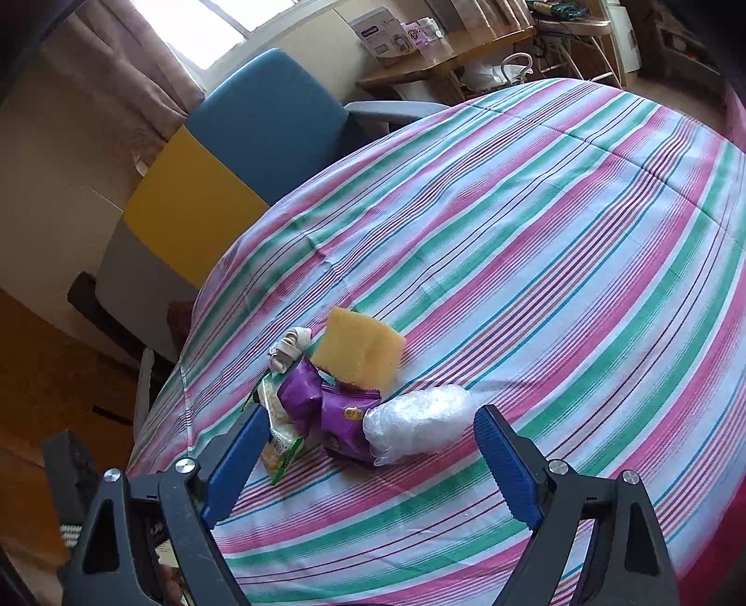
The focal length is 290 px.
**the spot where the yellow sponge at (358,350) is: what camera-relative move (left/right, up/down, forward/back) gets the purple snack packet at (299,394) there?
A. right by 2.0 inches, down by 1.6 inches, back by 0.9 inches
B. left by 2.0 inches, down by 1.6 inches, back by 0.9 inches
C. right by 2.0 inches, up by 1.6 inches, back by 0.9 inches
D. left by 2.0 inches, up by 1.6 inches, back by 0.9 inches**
C

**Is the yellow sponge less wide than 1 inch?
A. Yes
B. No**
B

